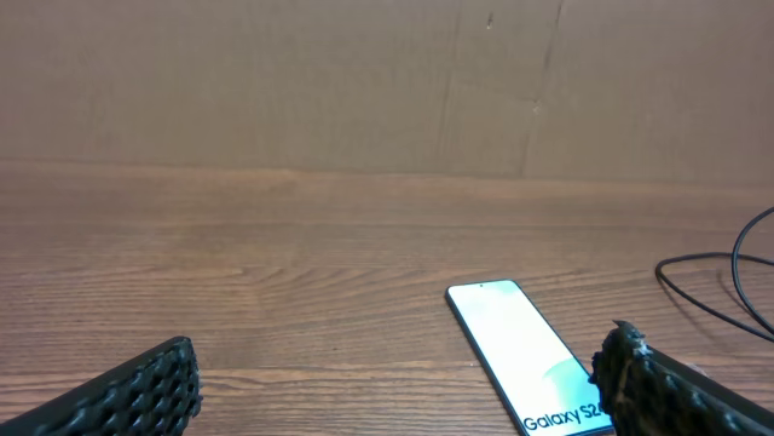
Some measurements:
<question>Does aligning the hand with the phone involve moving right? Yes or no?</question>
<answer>yes</answer>
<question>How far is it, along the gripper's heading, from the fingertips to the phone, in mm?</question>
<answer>141 mm</answer>
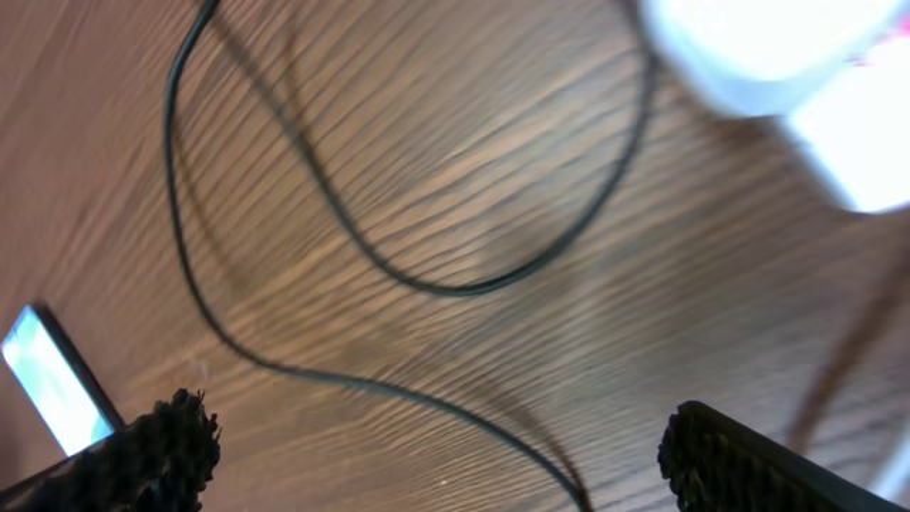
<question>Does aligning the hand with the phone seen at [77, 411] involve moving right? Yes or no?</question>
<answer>no</answer>
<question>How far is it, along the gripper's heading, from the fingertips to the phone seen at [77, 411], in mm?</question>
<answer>195 mm</answer>
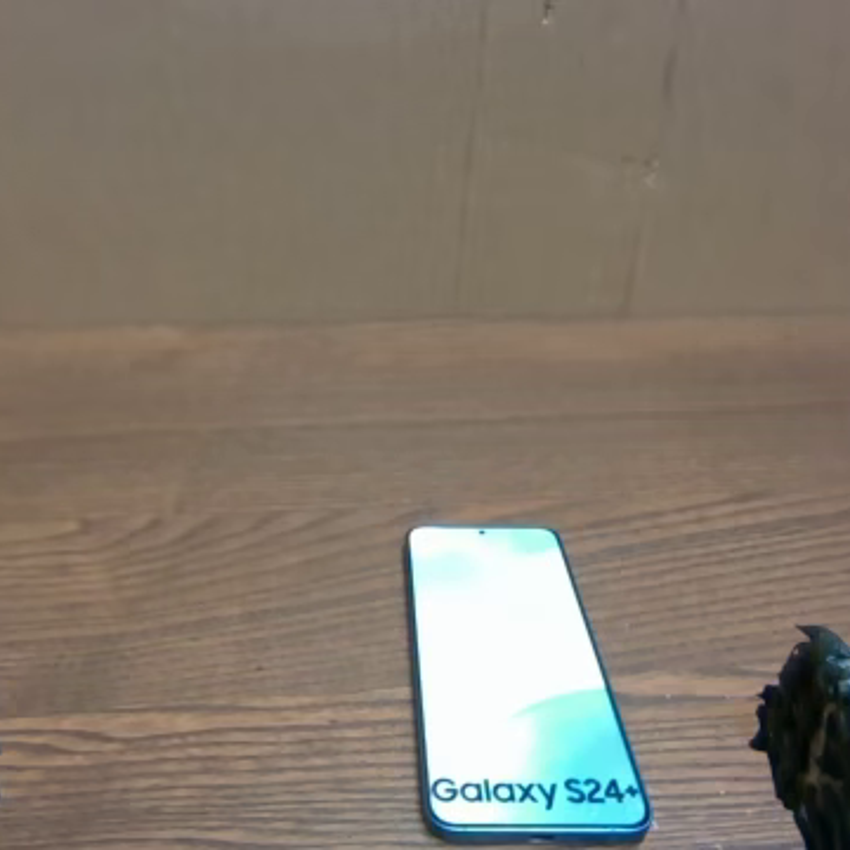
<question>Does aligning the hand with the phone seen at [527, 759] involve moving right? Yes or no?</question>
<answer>yes</answer>
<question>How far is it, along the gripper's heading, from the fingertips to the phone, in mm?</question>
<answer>119 mm</answer>
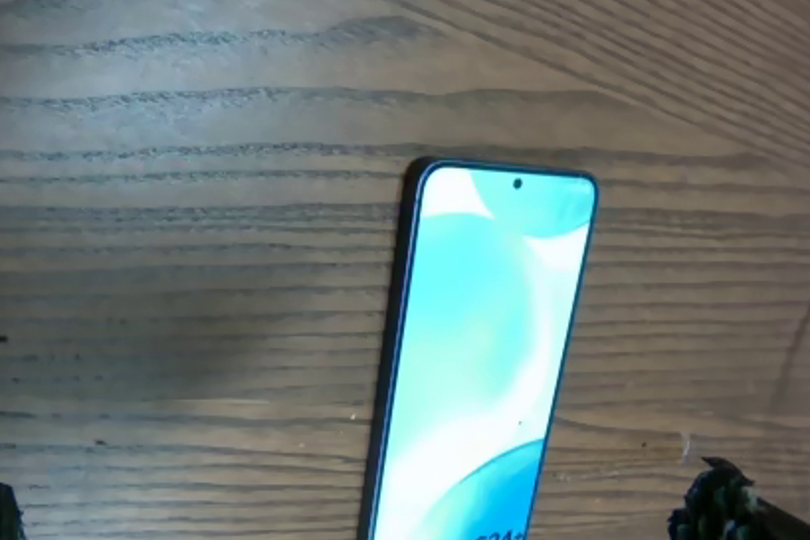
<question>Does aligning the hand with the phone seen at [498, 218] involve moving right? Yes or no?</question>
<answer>yes</answer>
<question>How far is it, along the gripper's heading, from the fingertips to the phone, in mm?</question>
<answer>124 mm</answer>
